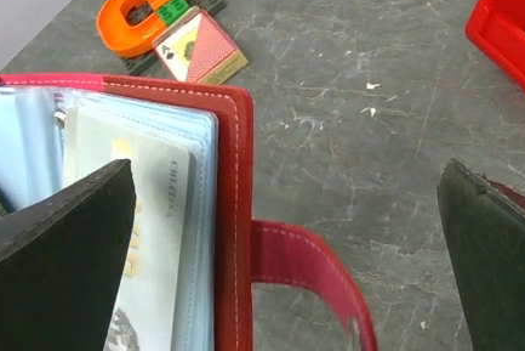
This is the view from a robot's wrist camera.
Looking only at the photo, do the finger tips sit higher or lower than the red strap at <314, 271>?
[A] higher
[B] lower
A

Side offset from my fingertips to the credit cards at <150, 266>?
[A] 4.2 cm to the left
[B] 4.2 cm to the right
A

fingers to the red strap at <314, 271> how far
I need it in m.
0.030 m

